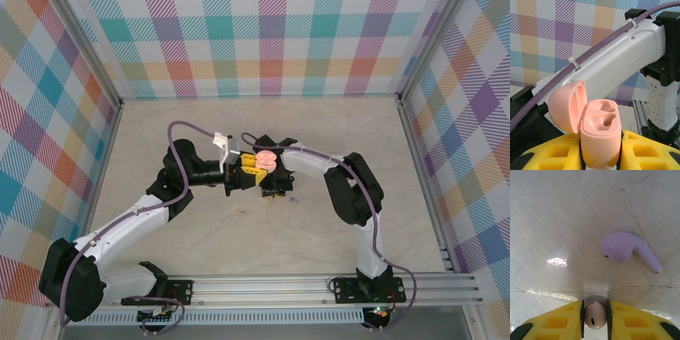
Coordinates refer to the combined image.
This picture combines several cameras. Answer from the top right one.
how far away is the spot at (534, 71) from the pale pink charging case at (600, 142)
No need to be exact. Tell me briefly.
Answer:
About 31in, straight-line.
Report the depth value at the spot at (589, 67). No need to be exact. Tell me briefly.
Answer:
Somewhere near 6in.
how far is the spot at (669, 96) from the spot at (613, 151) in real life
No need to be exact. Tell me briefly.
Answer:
~11in
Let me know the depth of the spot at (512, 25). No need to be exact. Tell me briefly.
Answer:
Maybe 27in.
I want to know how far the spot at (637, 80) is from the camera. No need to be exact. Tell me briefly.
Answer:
The camera is 28in from the spot at (637, 80).
